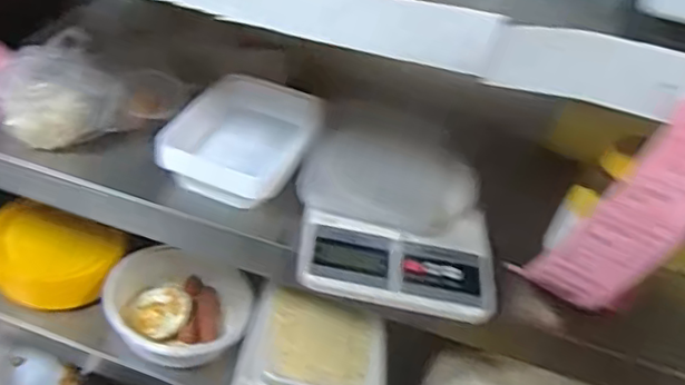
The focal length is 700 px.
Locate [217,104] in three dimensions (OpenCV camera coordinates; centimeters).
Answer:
(-13.0, -9.0, 70.4)

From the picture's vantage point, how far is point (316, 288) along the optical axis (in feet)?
1.901

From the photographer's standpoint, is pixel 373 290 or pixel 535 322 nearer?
pixel 373 290

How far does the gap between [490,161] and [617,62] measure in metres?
0.236

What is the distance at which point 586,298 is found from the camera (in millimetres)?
559

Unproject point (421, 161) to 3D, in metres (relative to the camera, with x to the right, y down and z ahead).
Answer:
(0.068, -0.029, 0.689)

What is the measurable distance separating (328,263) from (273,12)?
212 mm

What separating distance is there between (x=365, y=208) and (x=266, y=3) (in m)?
0.220

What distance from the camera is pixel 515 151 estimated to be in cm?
69.4

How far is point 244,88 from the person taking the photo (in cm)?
73.5

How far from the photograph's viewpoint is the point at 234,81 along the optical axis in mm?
732

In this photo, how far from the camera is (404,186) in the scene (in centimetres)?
66.4

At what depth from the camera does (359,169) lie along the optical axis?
0.665 metres

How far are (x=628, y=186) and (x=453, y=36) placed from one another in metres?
0.148

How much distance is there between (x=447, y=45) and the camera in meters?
0.475

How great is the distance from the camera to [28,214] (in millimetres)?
813

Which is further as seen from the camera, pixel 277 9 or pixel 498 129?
pixel 498 129

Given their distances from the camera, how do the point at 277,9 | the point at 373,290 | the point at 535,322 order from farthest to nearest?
the point at 535,322 → the point at 373,290 → the point at 277,9

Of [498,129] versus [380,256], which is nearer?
[380,256]

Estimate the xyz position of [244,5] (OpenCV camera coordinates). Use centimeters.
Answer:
(-7.1, -13.2, 49.2)

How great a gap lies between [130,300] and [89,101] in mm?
296

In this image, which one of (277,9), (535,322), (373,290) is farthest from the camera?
(535,322)
